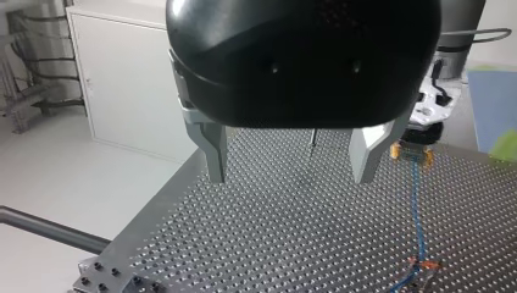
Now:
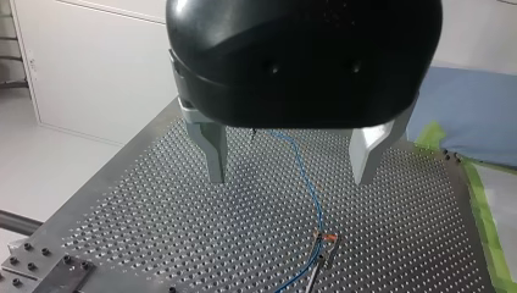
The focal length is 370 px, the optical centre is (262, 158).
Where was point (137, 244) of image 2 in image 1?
[205, 264]
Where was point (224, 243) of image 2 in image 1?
[294, 264]
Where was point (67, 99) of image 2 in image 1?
[121, 115]
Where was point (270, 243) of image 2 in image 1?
[343, 265]
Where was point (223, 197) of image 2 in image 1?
[289, 214]
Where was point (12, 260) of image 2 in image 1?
[84, 280]
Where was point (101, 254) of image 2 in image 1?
[170, 275]
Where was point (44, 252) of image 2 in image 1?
[114, 272]
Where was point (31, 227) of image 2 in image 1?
[99, 245]
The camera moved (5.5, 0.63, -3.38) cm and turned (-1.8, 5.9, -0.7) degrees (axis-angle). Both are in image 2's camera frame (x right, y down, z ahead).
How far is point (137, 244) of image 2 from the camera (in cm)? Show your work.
In image 1: (205, 264)
Lens distortion: small
Without the rotation = (205, 264) rotated by (1.8, -5.9, 0.7) degrees = (165, 253)
Disparity in x = 165 - 137 = 28 px
Pixels from centre = 165 - 262 = -97 px
Depth = (focal length · move right - pixels from centre · move ahead) / disparity = (370 · 5.5 - (-97) · (-3.38)) / 28 = (2035 - 327.86) / 28 = 1707.14 / 28 = 61.0 cm
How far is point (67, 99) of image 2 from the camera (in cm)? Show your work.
In image 1: (121, 115)
Lens distortion: small
Without the rotation = (121, 115) rotated by (1.8, -5.9, 0.7) degrees = (75, 99)
Disparity in x = 75 - 67 = 8 px, too small to triangulate
Estimated depth ≈ 185.9 cm
